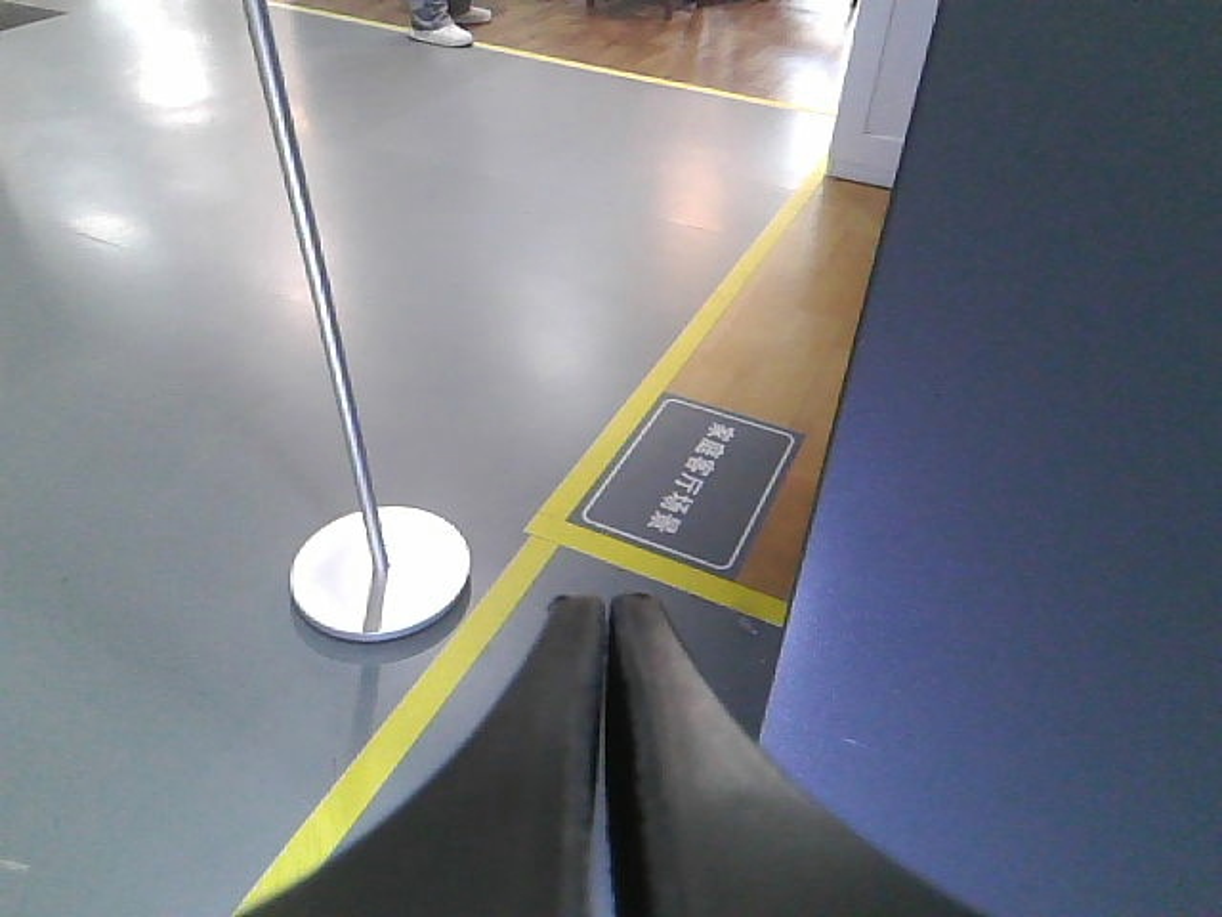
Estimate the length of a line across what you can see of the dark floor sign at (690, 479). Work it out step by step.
True span ≈ 29.3 cm
Edges: (620, 455), (764, 505)
Span in pixels = √((764 - 620)² + (505 - 455)²) = 152 px
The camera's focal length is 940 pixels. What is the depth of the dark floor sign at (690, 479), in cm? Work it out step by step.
Depth = focal length · true span / span in pixels = 940 · 29.3 / 152 = 181.2 cm
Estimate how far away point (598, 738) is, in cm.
9.5
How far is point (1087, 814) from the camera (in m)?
0.60
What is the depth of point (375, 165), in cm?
296.4
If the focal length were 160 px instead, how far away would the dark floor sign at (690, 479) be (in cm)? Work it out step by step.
Depth = focal length · true span / span in pixels = 160 · 29.3 / 152 = 30.8 cm
